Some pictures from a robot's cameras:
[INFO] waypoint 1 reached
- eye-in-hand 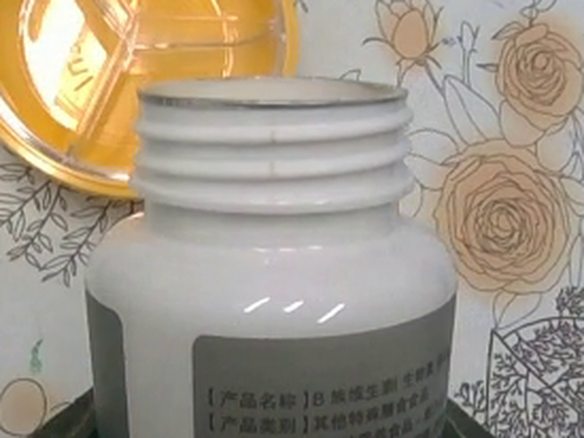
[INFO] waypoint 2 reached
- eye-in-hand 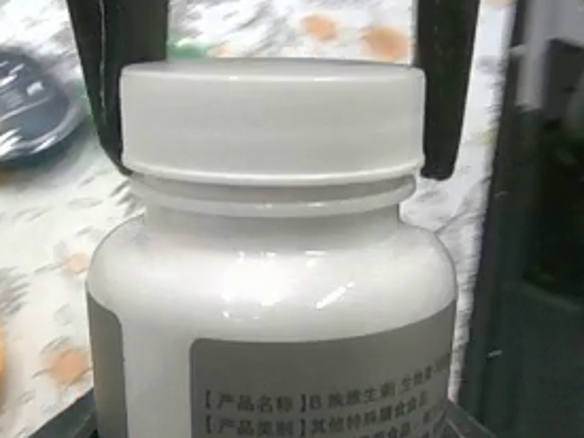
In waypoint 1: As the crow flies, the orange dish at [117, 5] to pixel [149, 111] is 10.5 centimetres.
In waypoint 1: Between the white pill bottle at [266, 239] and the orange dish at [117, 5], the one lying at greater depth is the orange dish.
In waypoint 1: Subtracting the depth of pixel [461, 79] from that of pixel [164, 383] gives -12.5 centimetres.
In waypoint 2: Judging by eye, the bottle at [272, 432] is 9.4 centimetres from the camera.
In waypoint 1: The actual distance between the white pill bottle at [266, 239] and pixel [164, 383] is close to 2.1 centimetres.
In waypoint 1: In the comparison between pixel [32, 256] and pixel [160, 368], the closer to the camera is pixel [160, 368].
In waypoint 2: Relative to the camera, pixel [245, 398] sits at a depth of 9.3 centimetres.
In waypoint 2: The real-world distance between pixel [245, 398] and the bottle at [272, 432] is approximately 0.5 centimetres.
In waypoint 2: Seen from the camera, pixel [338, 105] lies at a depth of 9.3 centimetres.
